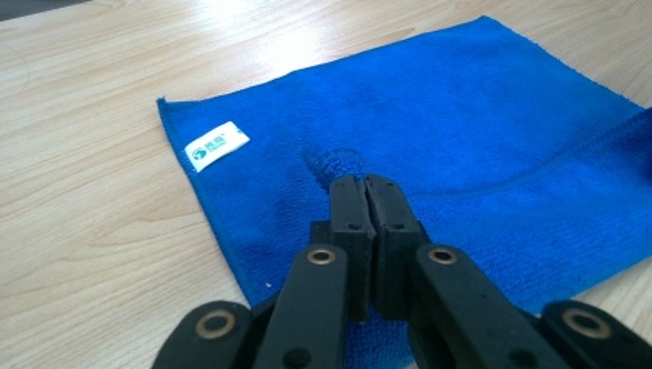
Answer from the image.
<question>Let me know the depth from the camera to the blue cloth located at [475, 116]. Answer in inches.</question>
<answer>It's about 8.9 in away.</answer>
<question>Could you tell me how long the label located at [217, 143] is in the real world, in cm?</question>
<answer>I'd guess 3.5 cm.</answer>
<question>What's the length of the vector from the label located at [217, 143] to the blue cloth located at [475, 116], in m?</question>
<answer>The distance is about 0.170 m.</answer>
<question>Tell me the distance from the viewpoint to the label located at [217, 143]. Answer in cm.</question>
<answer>Its depth is about 19.9 cm.</answer>
